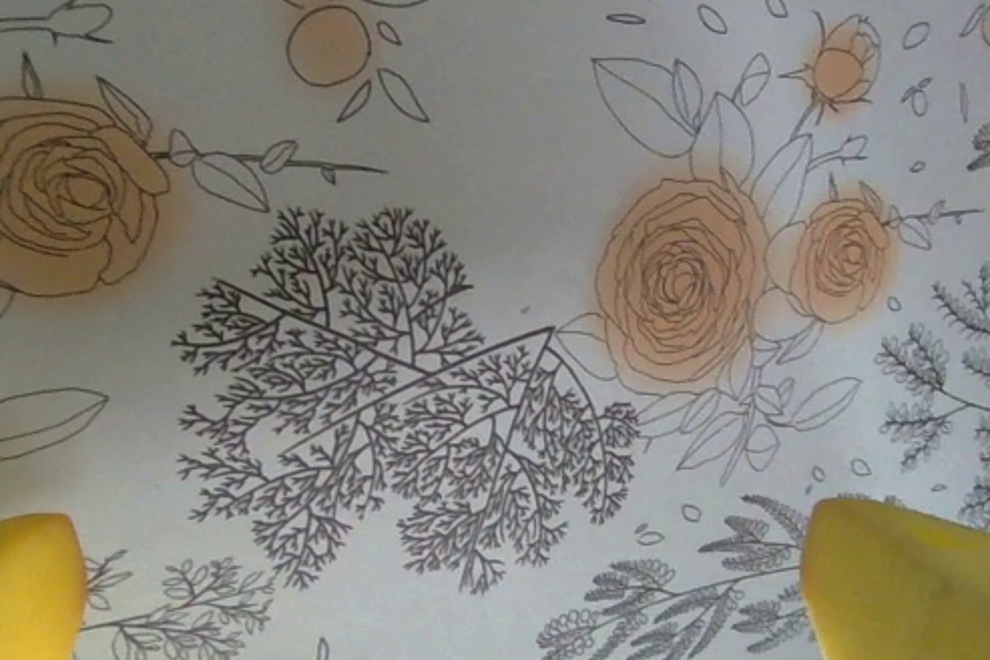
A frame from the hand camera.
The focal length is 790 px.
### How long is a straight line from the fingertips to the paper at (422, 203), in centimeters?
5.2 cm

